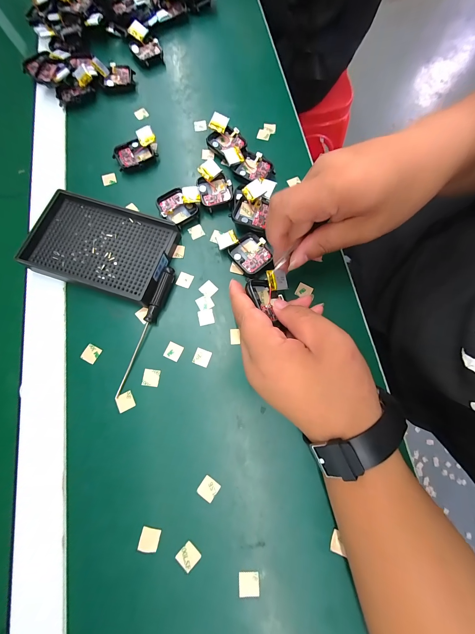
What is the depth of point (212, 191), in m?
0.267
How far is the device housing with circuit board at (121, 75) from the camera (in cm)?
31.9
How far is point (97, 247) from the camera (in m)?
0.241
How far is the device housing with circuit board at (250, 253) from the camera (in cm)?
25.3
